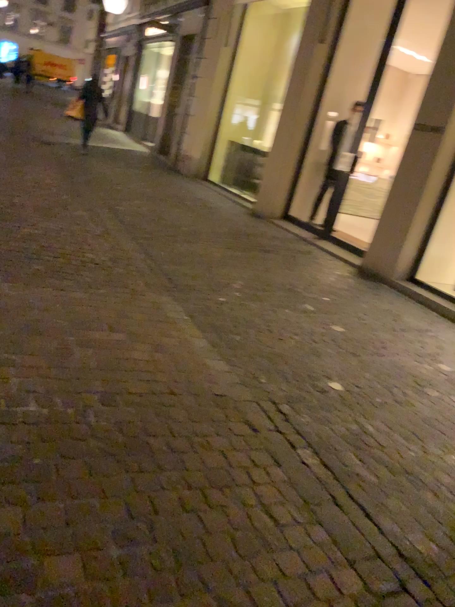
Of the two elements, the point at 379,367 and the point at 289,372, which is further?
the point at 379,367

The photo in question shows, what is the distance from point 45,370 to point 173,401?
24.2 inches

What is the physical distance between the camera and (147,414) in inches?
88.3

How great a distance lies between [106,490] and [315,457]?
1.01 m

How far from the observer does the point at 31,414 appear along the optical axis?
2010 millimetres

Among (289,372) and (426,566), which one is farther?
(289,372)

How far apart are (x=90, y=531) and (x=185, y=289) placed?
2596mm

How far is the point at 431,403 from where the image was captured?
126 inches

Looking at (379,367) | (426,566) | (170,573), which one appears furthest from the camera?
(379,367)

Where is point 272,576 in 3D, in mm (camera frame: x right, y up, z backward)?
(147, -896, -1611)

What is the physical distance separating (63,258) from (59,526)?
2.65 metres

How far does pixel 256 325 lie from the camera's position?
12.1 ft

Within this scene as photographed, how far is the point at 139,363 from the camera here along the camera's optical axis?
267 cm

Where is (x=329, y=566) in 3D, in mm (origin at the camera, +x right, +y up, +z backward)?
(352, -925, -1722)

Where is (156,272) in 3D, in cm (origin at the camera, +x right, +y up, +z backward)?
(-59, 20, -424)

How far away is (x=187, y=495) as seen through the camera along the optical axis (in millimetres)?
1833

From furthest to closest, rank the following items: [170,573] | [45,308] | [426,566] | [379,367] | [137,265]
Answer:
[137,265], [379,367], [45,308], [426,566], [170,573]

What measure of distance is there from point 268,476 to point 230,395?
0.62m

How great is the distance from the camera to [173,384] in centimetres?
257

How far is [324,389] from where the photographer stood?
3.00 meters

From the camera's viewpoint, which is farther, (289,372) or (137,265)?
(137,265)

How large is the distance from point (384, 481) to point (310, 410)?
56 centimetres

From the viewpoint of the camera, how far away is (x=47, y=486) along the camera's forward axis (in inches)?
66.3
